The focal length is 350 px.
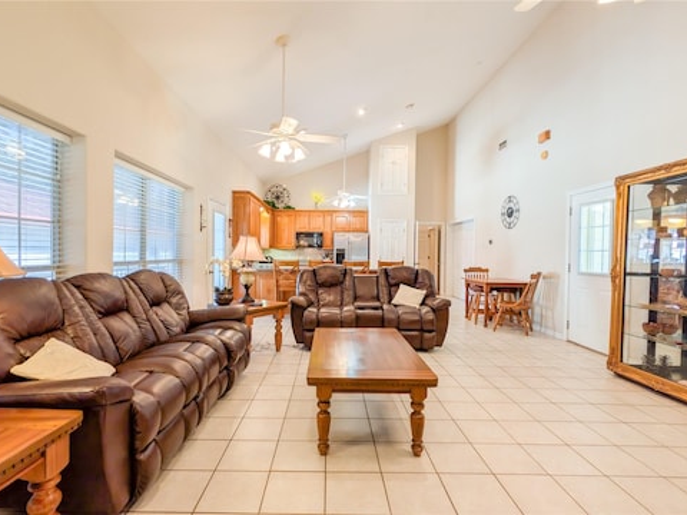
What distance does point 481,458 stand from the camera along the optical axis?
207 centimetres

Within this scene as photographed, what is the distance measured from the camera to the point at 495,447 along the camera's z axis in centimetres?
219

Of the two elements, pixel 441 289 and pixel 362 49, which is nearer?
pixel 362 49

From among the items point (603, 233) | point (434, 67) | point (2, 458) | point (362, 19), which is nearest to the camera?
point (2, 458)

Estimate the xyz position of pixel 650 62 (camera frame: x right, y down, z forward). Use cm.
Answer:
(305, -195, 368)

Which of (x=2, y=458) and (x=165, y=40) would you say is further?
(x=165, y=40)

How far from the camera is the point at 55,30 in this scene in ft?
7.16

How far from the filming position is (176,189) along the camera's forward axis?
4.37m

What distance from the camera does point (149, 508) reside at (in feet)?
5.12

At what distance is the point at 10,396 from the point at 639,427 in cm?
361

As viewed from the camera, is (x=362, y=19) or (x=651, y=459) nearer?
(x=651, y=459)

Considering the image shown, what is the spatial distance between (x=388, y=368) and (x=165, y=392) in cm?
127

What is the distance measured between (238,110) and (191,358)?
3.73m

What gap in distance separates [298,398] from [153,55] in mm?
3368

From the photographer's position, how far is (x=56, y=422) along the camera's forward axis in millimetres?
1227

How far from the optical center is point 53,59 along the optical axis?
2.18 metres

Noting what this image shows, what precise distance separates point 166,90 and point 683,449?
5.20m

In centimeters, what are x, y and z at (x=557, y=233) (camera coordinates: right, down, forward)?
(295, -33, 504)

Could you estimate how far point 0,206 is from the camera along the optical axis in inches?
79.6

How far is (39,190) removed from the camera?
233 cm

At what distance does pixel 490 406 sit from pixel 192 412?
2.16 metres

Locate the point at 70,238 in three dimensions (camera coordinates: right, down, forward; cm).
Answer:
(-209, -15, 256)

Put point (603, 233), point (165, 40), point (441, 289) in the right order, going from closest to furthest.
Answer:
1. point (165, 40)
2. point (603, 233)
3. point (441, 289)
